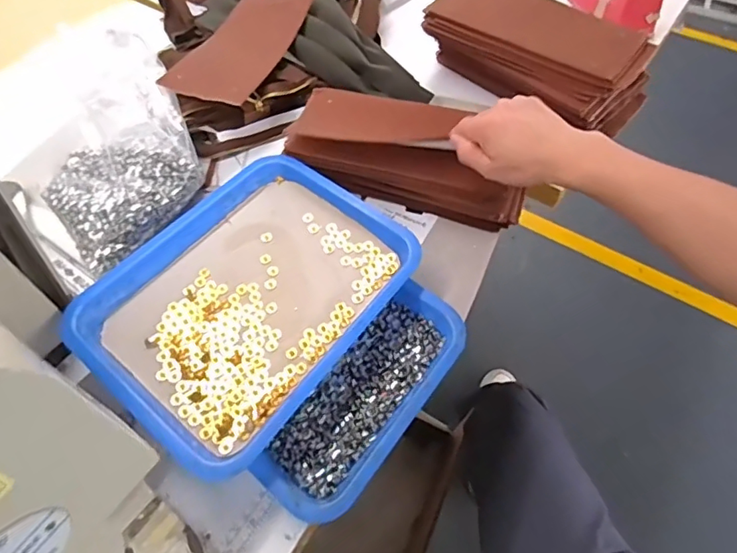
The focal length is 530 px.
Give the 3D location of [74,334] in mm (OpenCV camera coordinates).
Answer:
(-253, 47, 470)

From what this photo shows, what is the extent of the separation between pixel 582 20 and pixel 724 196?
0.342 metres

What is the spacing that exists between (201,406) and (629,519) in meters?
1.080

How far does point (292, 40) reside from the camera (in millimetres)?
677

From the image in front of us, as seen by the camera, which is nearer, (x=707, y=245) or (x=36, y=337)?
(x=707, y=245)

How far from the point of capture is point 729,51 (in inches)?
70.82

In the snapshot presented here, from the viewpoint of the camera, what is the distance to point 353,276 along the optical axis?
53.1 cm

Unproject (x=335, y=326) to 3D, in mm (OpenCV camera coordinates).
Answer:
(-31, 44, 505)

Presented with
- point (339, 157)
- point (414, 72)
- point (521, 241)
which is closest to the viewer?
point (339, 157)

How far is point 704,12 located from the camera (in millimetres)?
1793

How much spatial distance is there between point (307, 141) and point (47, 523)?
0.440 m

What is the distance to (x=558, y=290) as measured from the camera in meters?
1.326

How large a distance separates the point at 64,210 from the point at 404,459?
70.3 cm

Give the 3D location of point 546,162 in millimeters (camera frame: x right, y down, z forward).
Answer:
(159, -104, 460)

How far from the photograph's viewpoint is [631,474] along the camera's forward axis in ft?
3.943

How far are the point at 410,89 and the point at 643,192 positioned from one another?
1.143 feet

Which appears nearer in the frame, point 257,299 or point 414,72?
point 257,299

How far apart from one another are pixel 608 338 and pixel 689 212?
3.096 ft

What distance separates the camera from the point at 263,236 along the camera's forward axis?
55.3cm

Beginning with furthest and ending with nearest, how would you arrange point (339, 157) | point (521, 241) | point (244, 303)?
1. point (521, 241)
2. point (339, 157)
3. point (244, 303)

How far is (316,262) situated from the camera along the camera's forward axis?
54.1 centimetres

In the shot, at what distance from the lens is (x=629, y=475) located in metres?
1.204

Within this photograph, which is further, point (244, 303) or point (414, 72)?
point (414, 72)
